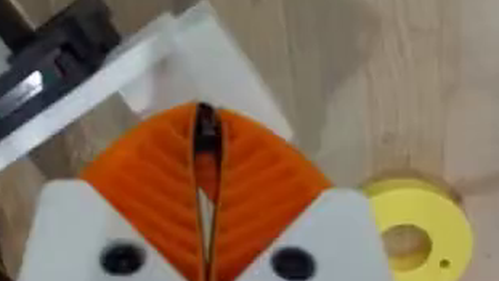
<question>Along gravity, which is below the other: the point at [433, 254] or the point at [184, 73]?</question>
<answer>point at [433, 254]</answer>
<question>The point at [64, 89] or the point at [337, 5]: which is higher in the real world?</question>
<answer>point at [64, 89]</answer>
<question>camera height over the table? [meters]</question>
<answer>0.363</answer>
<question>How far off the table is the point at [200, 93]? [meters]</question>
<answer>0.176</answer>
